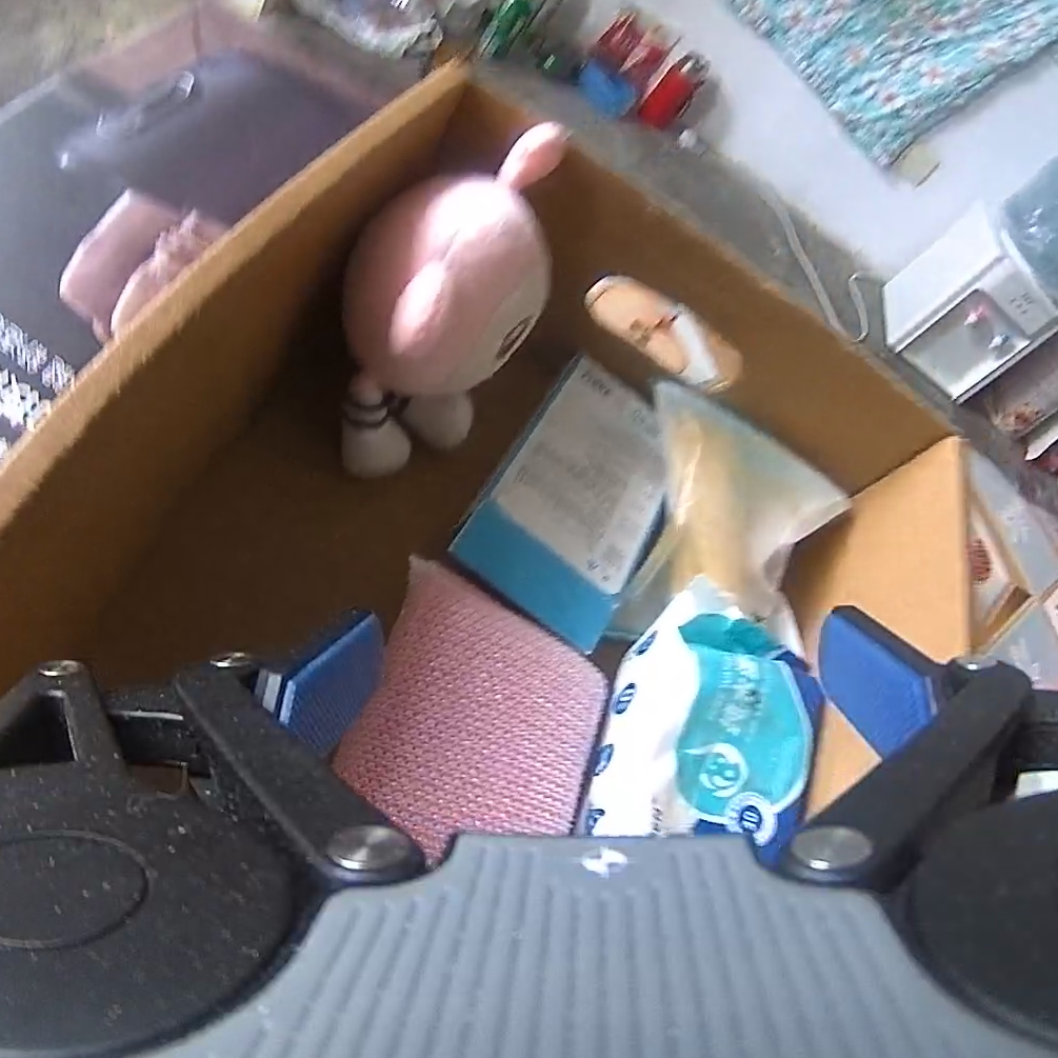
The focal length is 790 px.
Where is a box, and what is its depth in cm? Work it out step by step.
Position in the image: (555, 536)
Edge pixels: (509, 455), (647, 546)
Size in the image = sqrt((647 - 509)^2 + (546 - 455)^2) = 165 px
Physical size ≈ 7.0 cm
Distance = focal length * physical size / size in the image = 790 * 7.0 / 165 = 33.5 cm
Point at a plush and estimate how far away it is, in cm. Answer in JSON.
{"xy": [444, 288], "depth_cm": 24.7}
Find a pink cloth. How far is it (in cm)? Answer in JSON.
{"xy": [479, 726], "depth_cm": 24.1}
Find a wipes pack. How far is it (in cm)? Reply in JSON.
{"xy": [707, 740], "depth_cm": 26.7}
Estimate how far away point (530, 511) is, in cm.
30.8
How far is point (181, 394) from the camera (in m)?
0.19
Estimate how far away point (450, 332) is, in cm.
25.8
